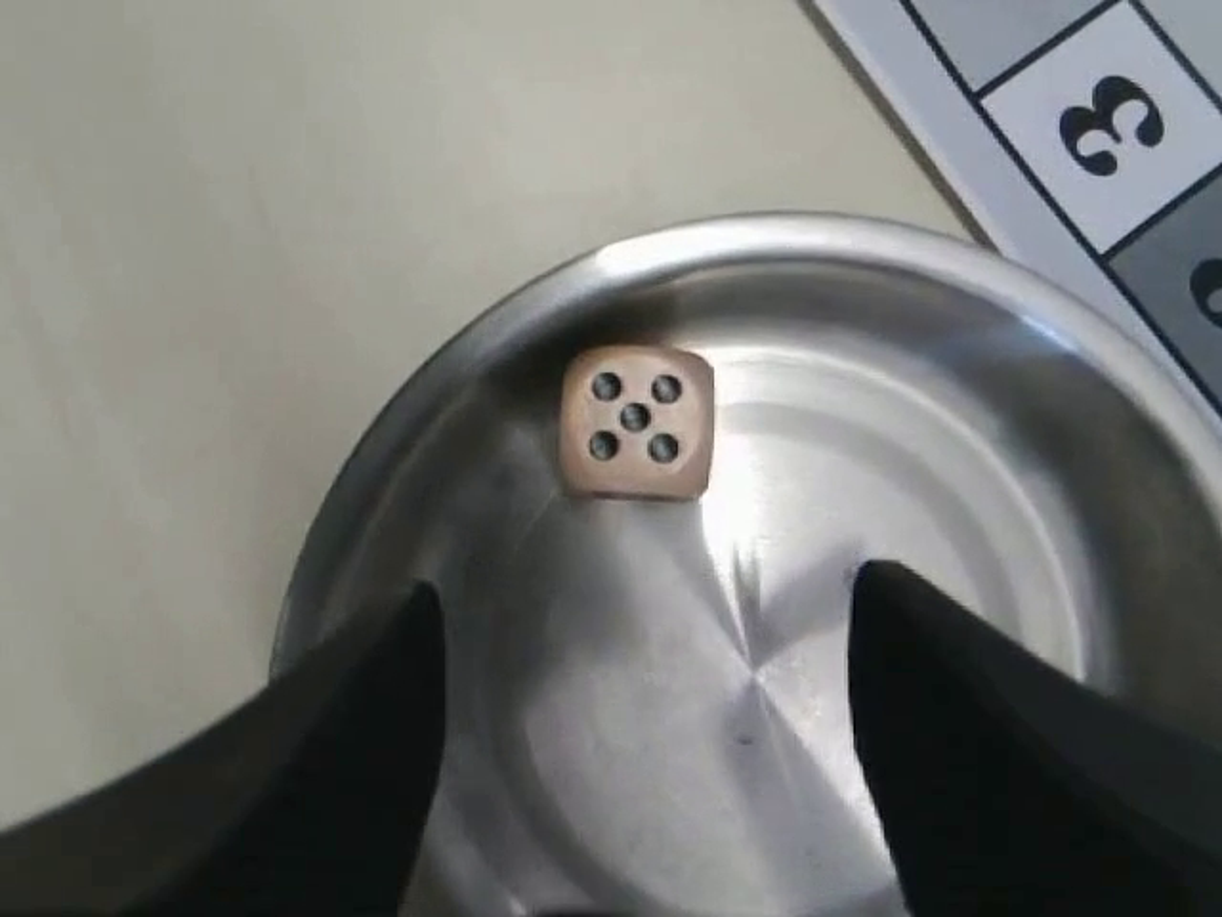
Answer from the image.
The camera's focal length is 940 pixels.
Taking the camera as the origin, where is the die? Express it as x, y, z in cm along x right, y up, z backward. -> [0.5, 0.4, -18.2]
